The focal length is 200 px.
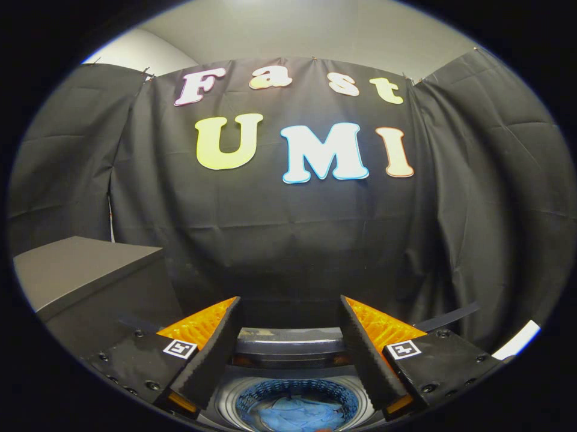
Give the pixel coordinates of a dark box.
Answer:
(86,282)

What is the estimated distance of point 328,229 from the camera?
0.717 m

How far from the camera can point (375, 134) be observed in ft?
2.517

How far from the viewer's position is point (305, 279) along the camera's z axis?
2.367 feet

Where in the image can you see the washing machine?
[291,392]

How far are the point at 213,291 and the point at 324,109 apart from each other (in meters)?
1.055

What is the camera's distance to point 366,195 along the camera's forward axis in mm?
731

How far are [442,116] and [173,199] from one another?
4.683 ft

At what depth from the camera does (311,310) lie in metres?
0.729

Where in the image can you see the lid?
(288, 345)

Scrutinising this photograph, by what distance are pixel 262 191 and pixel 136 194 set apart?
2.009 ft

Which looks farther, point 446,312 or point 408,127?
point 408,127

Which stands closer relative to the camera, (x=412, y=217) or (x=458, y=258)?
(x=458, y=258)

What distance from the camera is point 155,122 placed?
0.733 metres

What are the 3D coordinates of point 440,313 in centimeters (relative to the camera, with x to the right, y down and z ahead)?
(66.8, 48.5, 56.1)

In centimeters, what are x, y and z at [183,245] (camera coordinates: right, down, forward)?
(-45.2, 13.7, 74.9)

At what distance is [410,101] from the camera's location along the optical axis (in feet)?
2.701

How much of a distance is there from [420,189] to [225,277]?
967 millimetres

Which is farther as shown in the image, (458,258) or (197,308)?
(197,308)

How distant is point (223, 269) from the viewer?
0.731 metres
